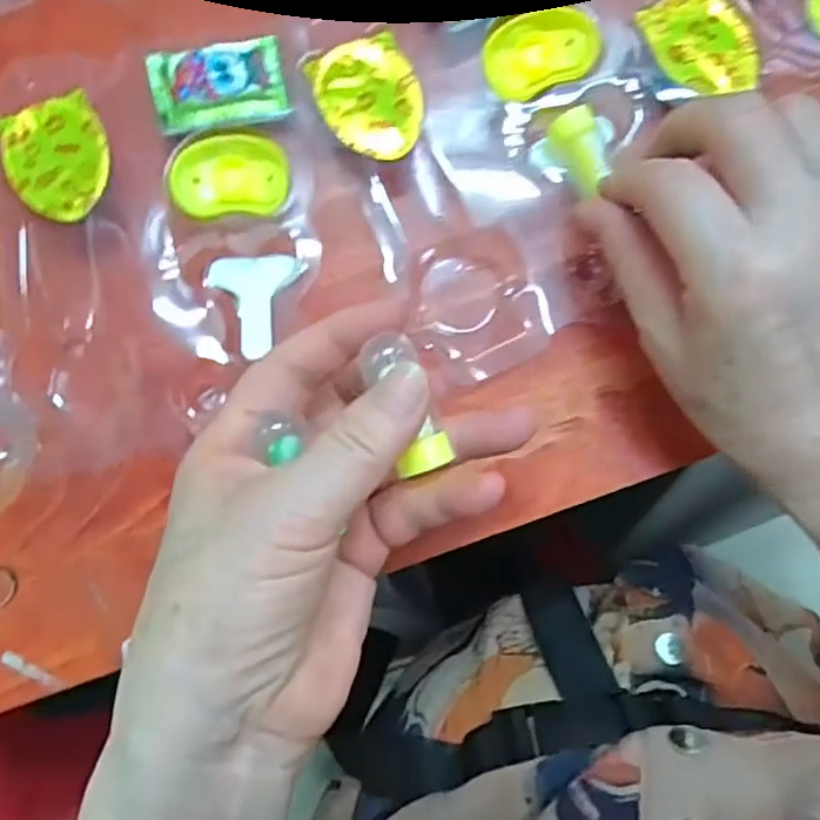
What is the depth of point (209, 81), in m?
0.285
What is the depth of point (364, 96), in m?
0.278
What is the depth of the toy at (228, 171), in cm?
28.5
